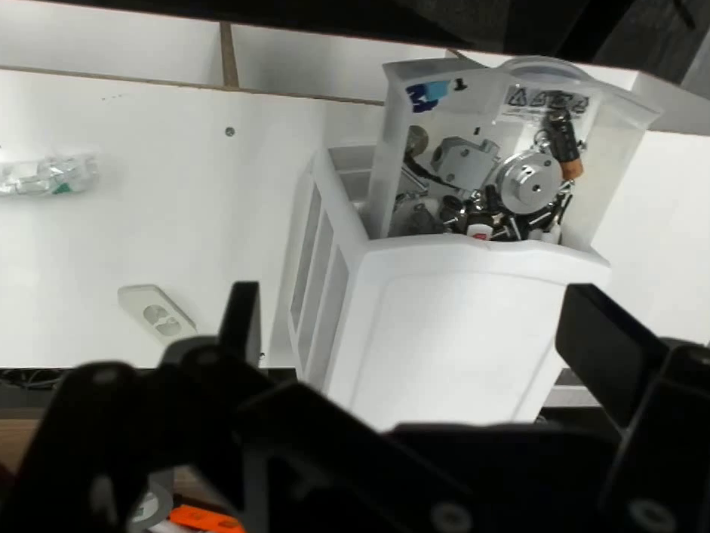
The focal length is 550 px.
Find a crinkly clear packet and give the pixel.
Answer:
(35, 176)

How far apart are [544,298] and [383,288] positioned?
116 mm

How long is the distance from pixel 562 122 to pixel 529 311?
0.127 m

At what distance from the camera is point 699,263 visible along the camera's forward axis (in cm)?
64.9

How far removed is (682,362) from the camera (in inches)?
4.67

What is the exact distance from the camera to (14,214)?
1.455 ft

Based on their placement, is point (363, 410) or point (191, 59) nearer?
point (363, 410)

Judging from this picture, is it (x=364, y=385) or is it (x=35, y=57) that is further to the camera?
(x=35, y=57)

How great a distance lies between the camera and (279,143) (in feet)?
1.517

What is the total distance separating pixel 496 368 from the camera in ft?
1.383

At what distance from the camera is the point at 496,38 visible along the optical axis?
125.9 centimetres

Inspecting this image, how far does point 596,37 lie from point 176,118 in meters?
0.958

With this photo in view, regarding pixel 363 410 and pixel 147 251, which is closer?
pixel 363 410

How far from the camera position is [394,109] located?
33.3 cm

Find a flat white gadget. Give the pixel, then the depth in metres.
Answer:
(157, 311), 0.526 metres

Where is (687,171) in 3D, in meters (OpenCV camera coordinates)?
(0.325, -0.093, 0.572)

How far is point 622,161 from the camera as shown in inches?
14.44

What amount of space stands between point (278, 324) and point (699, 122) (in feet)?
1.928

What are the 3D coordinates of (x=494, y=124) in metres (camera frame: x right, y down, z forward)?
(0.089, -0.092, 0.366)
